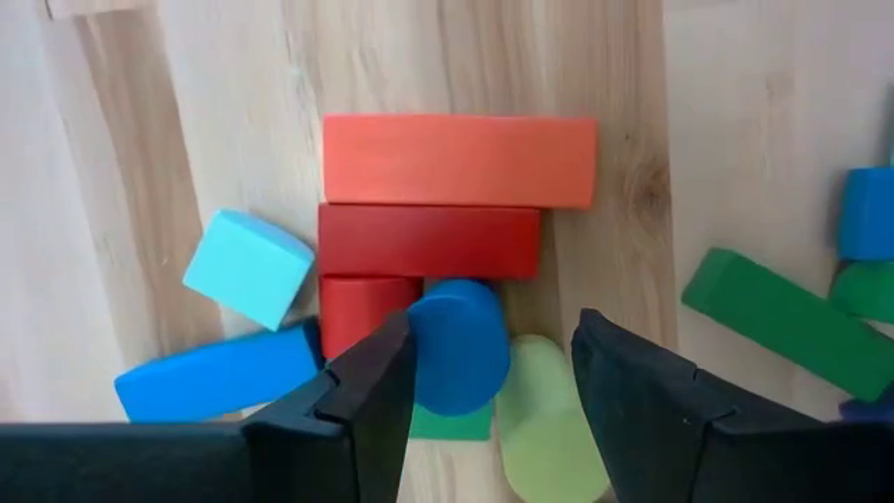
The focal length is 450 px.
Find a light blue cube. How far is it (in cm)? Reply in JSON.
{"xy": [249, 266], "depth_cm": 15.3}
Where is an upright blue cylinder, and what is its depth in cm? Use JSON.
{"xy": [460, 344], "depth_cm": 11.1}
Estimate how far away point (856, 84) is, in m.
0.155
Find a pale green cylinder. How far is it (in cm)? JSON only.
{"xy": [548, 421], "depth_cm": 11.4}
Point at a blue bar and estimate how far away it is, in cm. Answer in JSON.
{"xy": [217, 373], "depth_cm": 16.3}
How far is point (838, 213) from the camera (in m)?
0.163
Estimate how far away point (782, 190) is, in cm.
16.2
